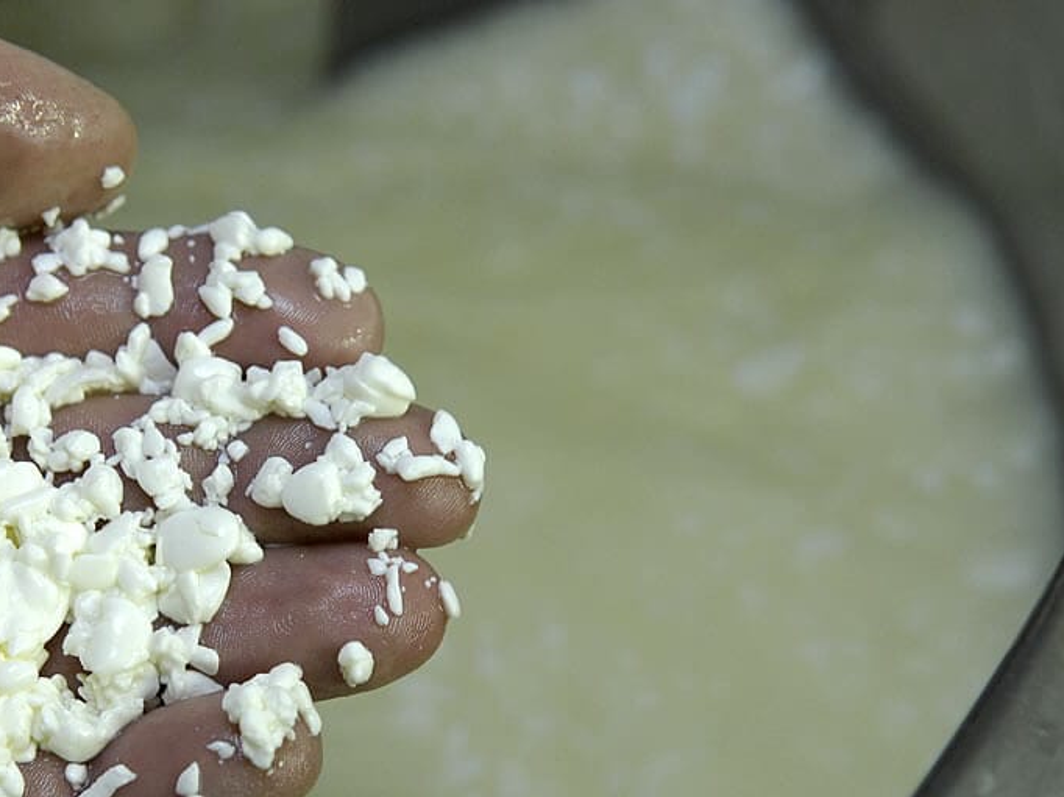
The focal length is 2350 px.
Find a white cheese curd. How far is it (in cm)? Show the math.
Pixel: (270, 710)
Edges: (242, 752), (300, 668)
Apparent span = √((300 - 242)² + (752 - 668)²) = 102 px
Actual span ≈ 1.3 cm
Depth = focal length × actual span / apparent span = 2350 × 1.3 / 102 = 30.0 cm
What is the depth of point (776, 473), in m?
0.410
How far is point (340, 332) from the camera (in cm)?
34.0
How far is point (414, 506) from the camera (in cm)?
32.1
